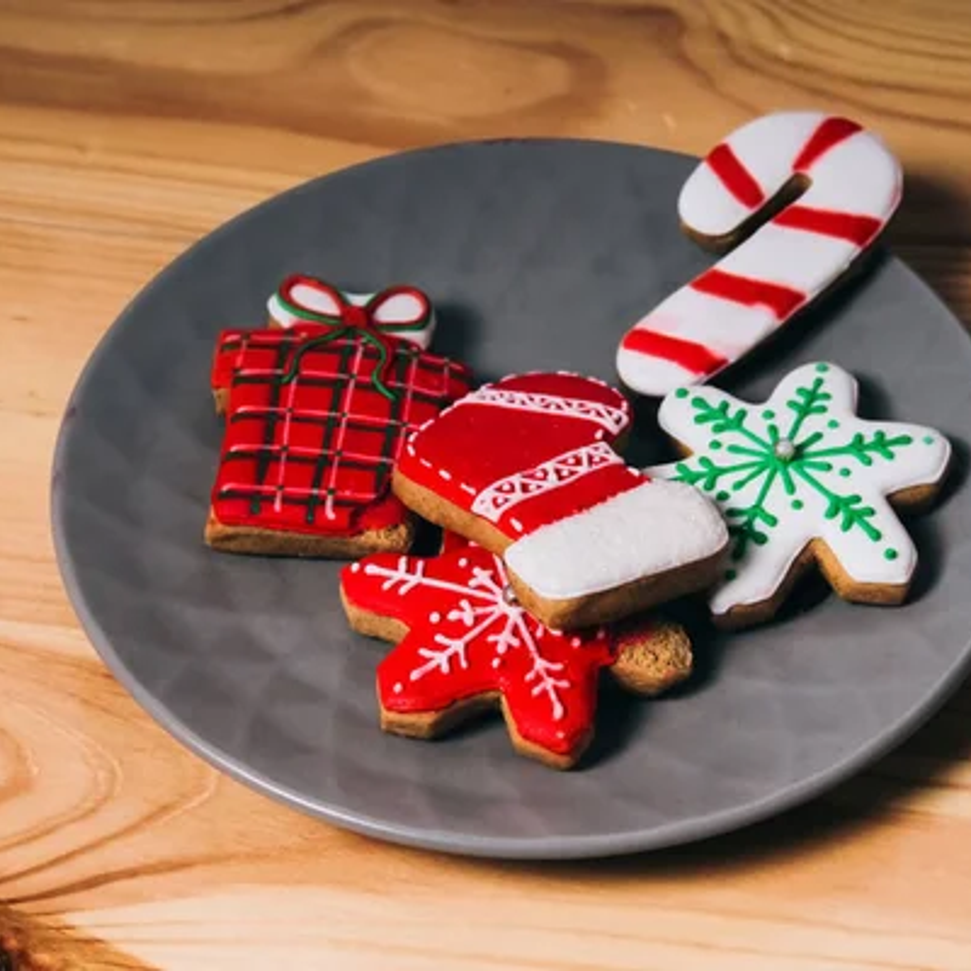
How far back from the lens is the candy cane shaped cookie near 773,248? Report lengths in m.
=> 0.650 m
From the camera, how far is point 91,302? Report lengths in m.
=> 0.688 m
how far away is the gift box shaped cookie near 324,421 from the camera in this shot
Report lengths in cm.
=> 61.3 cm
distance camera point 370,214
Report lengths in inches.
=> 26.3 in
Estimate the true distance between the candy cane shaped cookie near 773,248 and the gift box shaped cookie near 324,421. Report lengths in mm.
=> 120 mm
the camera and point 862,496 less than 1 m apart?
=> Yes
